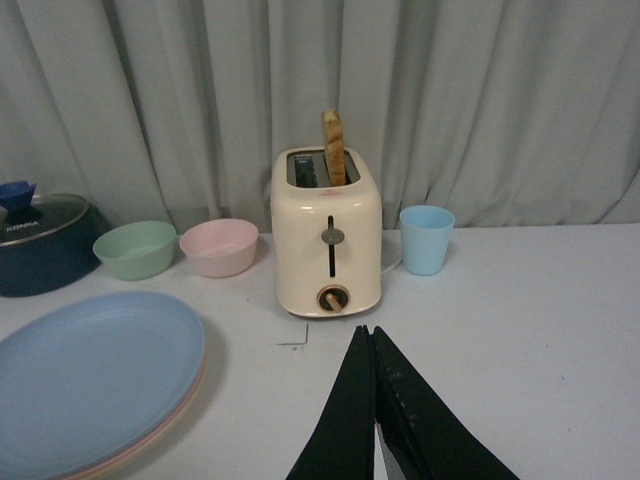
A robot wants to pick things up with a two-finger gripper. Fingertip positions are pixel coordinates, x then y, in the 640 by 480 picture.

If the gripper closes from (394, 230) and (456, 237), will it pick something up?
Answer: Yes

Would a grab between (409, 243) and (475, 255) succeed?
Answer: No

